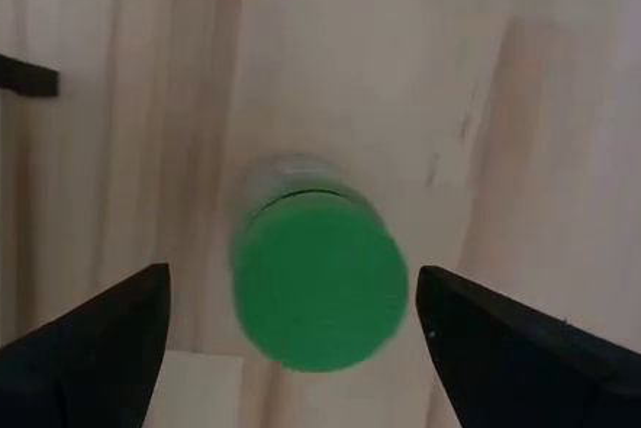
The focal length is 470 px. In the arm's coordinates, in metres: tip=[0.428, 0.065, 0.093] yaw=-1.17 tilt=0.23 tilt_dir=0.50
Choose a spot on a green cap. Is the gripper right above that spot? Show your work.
Green cap: at (318, 285)
Where the gripper would land: (303, 287)
Gap right in the image: about 0.004 m
Gap up in the image: about 0.001 m
Image right, in the arm's axes = (cos(yaw), sin(yaw)) = (cos(-1.17), sin(-1.17)) = (0.390, -0.921)
Image up, in the arm's axes = (-sin(yaw), cos(yaw)) = (0.921, 0.390)
Move = gap right * image right + gap up * image up = 0.004 * (0.390, -0.921) + 0.001 * (0.921, 0.390) = (0.002, -0.003) m
Target = tip + move = (0.428, 0.065) + (0.002, -0.003) = (0.430, 0.062) m
Distance to move = sqrt(0.002^2 + (-0.003)^2) = 0.004 m
Lined up (within 0.02 m)? 0.004 < 0.02, so yes
